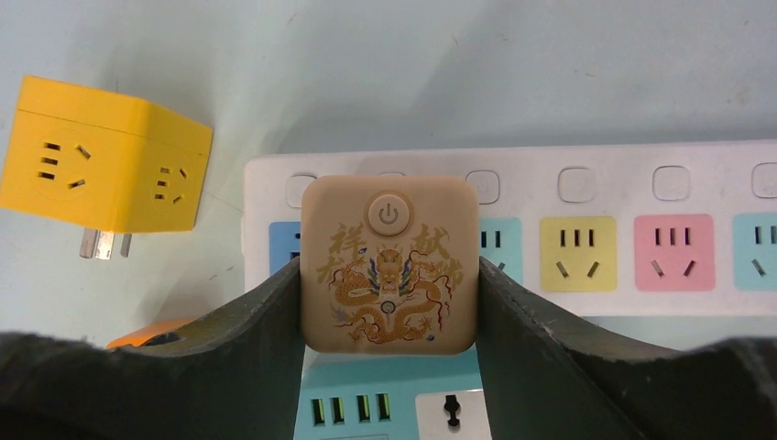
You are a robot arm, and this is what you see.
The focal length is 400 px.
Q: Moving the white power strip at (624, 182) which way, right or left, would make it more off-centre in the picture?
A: Right.
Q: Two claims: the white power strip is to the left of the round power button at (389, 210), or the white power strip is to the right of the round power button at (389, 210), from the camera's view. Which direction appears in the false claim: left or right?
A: Left.
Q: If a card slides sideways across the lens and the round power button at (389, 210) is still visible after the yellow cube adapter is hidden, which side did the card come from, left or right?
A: Left.
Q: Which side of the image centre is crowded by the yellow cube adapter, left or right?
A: Left.
